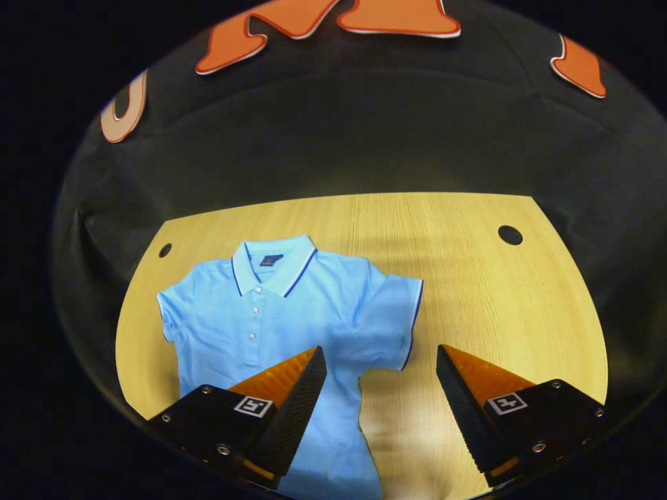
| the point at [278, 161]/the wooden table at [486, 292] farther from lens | the point at [278, 161] |
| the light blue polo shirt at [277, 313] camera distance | 0.311 m |
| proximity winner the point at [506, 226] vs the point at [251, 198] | the point at [506, 226] |
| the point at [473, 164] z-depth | 0.324 m |
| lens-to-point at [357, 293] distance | 0.306 m |
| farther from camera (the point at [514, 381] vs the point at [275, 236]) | the point at [275, 236] |
